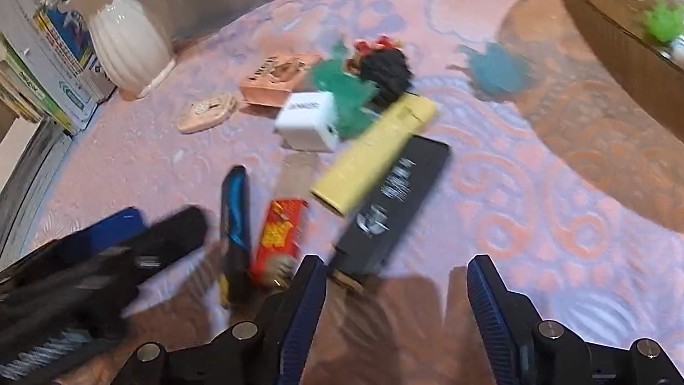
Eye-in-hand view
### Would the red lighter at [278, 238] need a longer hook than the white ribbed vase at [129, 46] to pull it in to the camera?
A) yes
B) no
B)

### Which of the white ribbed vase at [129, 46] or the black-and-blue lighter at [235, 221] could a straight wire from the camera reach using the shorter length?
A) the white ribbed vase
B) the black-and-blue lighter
B)

